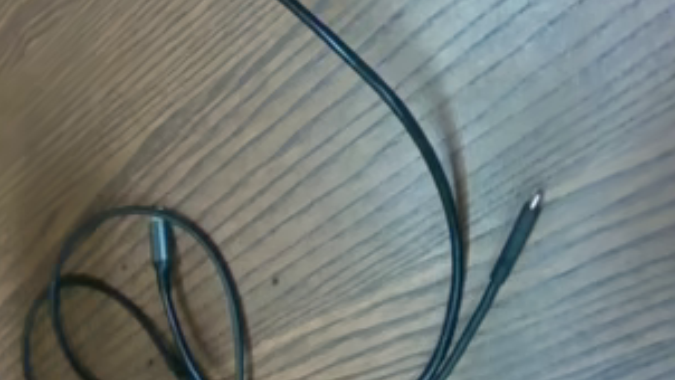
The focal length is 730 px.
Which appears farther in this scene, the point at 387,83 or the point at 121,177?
the point at 121,177

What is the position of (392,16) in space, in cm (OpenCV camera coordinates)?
(2.2, -7.3, 31.2)

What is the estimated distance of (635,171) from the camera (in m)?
0.292

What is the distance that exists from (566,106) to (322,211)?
0.112 m

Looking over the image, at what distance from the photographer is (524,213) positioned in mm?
308

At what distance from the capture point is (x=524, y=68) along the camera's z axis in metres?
0.299

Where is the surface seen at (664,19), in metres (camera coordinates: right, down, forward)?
(0.116, -0.062, 0.281)

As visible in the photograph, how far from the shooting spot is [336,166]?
0.332m

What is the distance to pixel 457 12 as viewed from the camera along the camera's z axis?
0.996ft

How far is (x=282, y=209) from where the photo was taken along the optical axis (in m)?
0.344

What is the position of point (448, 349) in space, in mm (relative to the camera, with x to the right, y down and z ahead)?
(47, 70, 328)

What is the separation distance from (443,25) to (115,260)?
0.686ft

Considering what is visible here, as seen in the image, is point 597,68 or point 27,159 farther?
point 27,159

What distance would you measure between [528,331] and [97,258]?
8.81 inches

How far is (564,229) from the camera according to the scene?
11.97 inches

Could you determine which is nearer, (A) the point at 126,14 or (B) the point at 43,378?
(A) the point at 126,14

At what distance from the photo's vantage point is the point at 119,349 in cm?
39.2

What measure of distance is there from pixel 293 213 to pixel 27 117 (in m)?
0.166

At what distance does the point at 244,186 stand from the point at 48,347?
0.558 feet

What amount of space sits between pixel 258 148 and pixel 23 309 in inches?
7.42

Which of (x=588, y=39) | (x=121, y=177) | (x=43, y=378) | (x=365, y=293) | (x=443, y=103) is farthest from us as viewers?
(x=43, y=378)

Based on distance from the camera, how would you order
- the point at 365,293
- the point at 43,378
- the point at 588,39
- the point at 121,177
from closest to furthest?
1. the point at 588,39
2. the point at 365,293
3. the point at 121,177
4. the point at 43,378

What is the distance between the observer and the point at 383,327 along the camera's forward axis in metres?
0.337
